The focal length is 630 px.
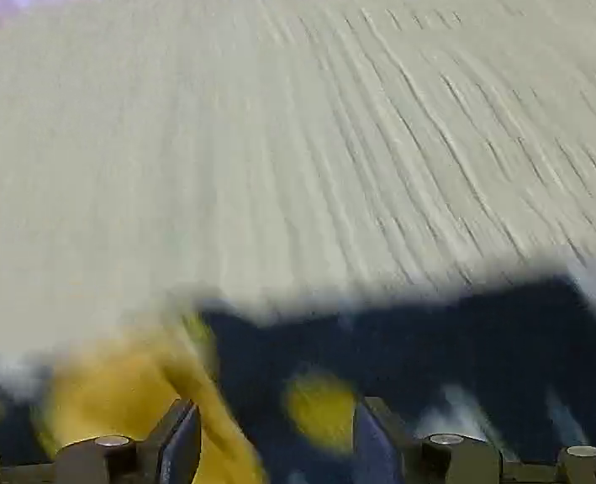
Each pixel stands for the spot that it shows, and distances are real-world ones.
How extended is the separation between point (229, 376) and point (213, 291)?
0.346 feet

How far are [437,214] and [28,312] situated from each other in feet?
0.83

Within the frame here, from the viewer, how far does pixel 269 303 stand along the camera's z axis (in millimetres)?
315

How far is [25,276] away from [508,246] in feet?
1.00

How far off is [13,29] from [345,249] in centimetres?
96.7

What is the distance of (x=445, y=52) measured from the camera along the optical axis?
51.8 cm

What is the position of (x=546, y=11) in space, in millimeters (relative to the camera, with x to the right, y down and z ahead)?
(242, -225, 551)

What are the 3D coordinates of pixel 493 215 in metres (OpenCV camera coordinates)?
(0.106, -0.015, 0.332)

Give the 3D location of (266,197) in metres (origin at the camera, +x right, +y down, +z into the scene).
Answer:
(-0.020, -0.028, 0.398)

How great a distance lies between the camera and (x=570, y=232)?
1.001 feet

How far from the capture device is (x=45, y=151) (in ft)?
1.80

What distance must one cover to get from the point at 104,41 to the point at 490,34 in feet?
1.66

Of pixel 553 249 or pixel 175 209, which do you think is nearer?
pixel 553 249

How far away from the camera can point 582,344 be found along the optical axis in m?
0.21

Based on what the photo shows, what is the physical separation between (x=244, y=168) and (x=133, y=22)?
50.5 centimetres

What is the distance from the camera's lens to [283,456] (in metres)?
0.21

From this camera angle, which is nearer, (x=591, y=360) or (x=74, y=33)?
(x=591, y=360)

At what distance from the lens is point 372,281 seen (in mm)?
309

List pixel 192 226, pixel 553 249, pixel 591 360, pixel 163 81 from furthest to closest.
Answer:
pixel 163 81
pixel 192 226
pixel 553 249
pixel 591 360

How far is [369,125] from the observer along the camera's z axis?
1.461 feet

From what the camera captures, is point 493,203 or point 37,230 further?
point 37,230

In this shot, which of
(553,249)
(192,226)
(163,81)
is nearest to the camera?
(553,249)

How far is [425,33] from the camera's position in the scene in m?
0.56
